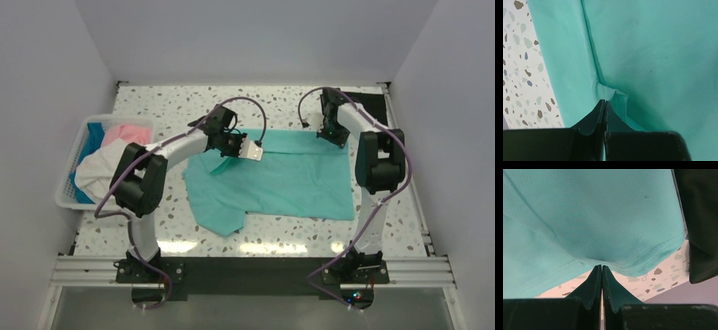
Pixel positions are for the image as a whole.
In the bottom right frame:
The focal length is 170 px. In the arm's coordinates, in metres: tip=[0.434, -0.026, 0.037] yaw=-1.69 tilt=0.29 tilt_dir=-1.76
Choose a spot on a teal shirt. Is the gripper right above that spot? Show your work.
Teal shirt: pixel (569, 196)
Where the gripper would land: (597, 256)
Error right in the picture ≈ -0.014 m
Error up in the picture ≈ 0.062 m
Picture right, in the arm's axes = (cos(yaw), sin(yaw)) = (cos(-1.69), sin(-1.69)) = (-0.119, -0.993)
Picture up, in the arm's axes = (-sin(yaw), cos(yaw)) = (0.993, -0.119)
Move = error right × picture right + error up × picture up = -0.014 × (-0.119, -0.993) + 0.062 × (0.993, -0.119) = (0.063, 0.007) m
Target = tip + move = (0.434, -0.026) + (0.063, 0.007) = (0.497, -0.019) m
Length of the move = √(0.063² + 0.007²) = 0.063 m
Lined up (within 0.02 m)? 0.063 ≥ 0.02, so no
